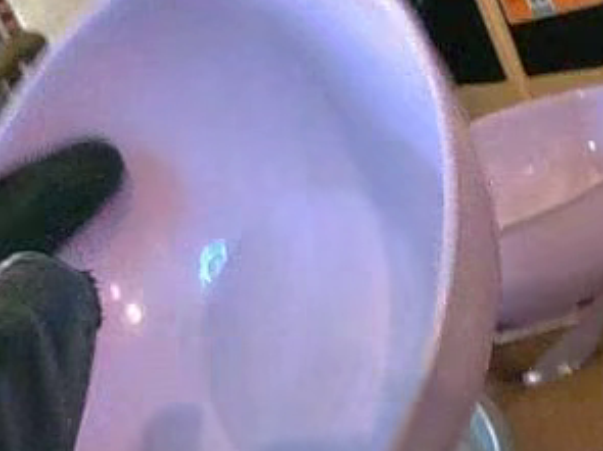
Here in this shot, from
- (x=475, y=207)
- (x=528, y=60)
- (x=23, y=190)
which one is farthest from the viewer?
(x=528, y=60)

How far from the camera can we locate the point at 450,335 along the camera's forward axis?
130 millimetres

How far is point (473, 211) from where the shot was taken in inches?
5.38

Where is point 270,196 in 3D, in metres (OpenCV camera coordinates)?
(-0.008, -0.008, 0.216)

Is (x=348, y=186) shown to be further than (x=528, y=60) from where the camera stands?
No

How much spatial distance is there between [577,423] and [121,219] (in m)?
0.165

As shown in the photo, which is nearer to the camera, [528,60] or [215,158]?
[215,158]

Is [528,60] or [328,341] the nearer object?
[328,341]

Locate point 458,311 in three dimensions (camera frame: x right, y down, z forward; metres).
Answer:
(0.025, 0.014, 0.131)

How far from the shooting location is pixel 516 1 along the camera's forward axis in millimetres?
414

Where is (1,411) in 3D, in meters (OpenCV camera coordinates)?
(-0.026, 0.016, 0.070)

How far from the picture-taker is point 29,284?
85 mm

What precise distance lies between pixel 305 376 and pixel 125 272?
57 millimetres

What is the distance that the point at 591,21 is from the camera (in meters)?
0.383

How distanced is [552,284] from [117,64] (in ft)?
0.566

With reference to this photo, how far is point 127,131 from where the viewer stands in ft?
0.703

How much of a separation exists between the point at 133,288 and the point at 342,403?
6.6 centimetres

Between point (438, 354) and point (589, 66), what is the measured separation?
0.311 metres

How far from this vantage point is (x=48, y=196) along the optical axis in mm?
200

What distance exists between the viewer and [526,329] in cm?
30.4

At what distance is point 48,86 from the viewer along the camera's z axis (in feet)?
0.666

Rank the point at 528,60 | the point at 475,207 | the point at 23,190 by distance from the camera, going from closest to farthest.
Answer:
the point at 475,207
the point at 23,190
the point at 528,60
